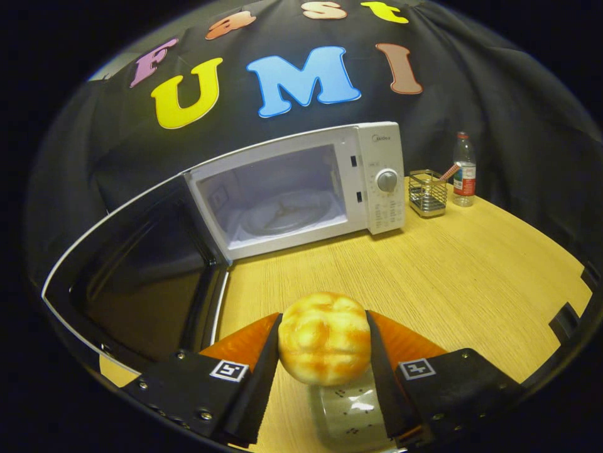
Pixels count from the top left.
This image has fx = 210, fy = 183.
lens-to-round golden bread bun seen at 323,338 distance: 9.6 cm.
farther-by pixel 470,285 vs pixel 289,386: 5.2 cm.
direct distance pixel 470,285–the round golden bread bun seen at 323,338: 27.2 cm.
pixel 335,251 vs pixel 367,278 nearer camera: Pixel 367,278.
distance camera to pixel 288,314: 12.4 cm.
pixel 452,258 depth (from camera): 28.1 cm.
